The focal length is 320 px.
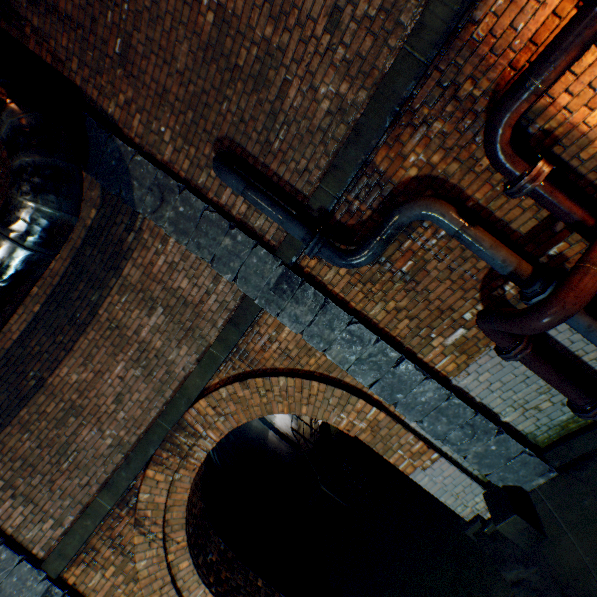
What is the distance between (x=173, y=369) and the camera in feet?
16.0

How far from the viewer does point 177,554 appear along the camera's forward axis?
4.84 meters

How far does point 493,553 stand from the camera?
4219mm

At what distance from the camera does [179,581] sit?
15.7ft

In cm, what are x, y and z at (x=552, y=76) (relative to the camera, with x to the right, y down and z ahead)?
(172, -150, 213)

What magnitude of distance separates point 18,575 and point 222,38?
280 inches

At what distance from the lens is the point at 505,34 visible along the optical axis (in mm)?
2385

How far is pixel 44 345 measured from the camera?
4928 mm

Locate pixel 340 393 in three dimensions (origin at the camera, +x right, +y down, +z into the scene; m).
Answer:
(0.58, 1.31, 4.41)

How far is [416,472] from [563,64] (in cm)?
486

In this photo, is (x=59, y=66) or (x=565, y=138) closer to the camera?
(x=565, y=138)

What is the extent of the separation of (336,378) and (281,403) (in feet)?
3.05

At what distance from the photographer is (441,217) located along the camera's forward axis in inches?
118

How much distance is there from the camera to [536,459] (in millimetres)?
3999

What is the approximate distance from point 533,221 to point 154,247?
180 inches

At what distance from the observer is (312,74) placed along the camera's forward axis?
10.2 feet

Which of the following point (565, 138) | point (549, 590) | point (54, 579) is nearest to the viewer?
point (565, 138)

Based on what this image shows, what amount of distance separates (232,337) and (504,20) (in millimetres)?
4225

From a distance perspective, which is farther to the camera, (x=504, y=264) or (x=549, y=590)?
(x=549, y=590)

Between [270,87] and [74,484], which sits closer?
[270,87]

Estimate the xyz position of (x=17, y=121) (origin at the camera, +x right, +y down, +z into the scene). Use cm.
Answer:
(-281, -177, 319)

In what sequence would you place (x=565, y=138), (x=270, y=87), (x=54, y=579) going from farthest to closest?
(x=54, y=579) → (x=270, y=87) → (x=565, y=138)

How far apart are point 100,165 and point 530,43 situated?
185 inches
